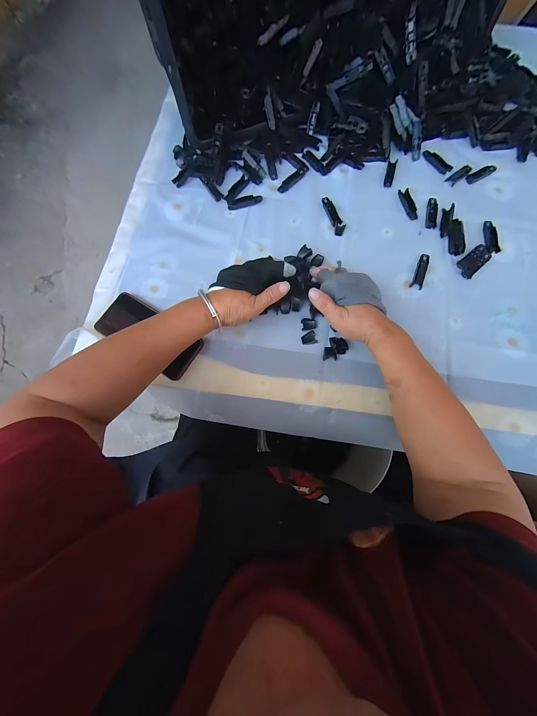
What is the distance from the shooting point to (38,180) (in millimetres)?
1015

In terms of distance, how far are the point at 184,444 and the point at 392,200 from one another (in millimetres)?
558

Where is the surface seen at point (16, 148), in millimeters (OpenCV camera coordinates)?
(-1037, -861, 1034)

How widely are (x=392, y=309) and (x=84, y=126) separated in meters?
1.522

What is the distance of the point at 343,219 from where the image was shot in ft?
1.455

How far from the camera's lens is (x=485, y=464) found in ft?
0.863

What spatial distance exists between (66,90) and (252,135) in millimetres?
1311

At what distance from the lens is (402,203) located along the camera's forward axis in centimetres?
45.5

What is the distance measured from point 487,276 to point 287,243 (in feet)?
1.090

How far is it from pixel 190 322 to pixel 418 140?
0.541m

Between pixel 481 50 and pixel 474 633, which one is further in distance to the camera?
pixel 481 50

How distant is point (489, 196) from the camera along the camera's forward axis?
1.488ft

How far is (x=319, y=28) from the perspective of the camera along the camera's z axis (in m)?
0.431

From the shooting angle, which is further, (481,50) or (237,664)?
(481,50)

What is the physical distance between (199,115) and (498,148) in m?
0.568

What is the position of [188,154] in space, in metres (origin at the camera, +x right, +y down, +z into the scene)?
(-0.156, -0.400, 0.494)

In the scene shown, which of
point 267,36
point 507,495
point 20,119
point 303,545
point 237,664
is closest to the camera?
point 237,664

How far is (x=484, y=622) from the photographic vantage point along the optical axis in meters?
0.153

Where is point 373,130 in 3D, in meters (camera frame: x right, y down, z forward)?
(0.196, -0.424, 0.470)

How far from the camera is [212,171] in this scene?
1.551 feet

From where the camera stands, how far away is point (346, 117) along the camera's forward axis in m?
0.485

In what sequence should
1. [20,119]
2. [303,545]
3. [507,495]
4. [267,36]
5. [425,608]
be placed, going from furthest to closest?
[20,119] → [267,36] → [507,495] → [303,545] → [425,608]

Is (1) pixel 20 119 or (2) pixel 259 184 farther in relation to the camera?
(1) pixel 20 119
